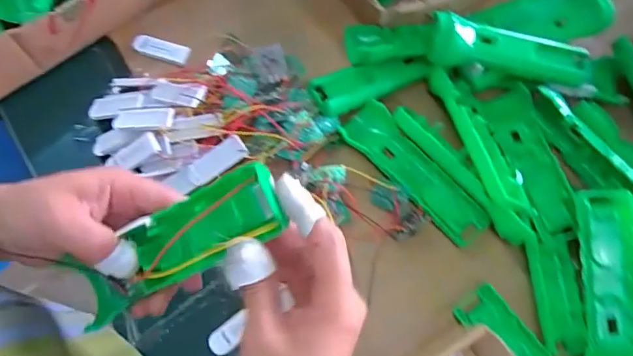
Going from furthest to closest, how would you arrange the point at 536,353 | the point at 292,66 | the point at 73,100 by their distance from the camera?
the point at 73,100, the point at 292,66, the point at 536,353

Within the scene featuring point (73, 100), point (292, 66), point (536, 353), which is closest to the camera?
point (536, 353)

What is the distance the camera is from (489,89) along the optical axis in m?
0.507

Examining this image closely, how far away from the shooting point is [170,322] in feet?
1.364

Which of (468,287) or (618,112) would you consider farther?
(618,112)

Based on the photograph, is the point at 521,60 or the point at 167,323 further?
the point at 521,60

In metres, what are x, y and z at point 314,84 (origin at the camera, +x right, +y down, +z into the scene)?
(-0.002, -0.091, 0.463)

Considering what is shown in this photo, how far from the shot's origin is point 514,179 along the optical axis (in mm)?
432

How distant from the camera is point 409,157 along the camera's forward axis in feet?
1.505

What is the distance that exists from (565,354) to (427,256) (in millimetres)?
135

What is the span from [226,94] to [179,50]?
9.3 cm

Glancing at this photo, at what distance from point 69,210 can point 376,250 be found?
25.9 cm

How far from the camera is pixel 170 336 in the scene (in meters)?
0.411

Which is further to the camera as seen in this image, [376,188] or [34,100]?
[34,100]

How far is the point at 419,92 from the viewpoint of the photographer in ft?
1.727

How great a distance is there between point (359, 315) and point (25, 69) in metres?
0.413

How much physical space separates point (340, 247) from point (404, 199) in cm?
20.4

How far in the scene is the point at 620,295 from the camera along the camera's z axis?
40.6 centimetres

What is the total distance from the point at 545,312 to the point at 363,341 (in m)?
0.160

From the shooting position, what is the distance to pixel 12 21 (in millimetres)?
448

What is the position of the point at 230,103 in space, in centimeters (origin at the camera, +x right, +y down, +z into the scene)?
(-8.0, -6.9, 44.7)

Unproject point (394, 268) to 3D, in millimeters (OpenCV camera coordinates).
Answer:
(71, 82, 431)

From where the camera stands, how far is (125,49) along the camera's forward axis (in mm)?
501
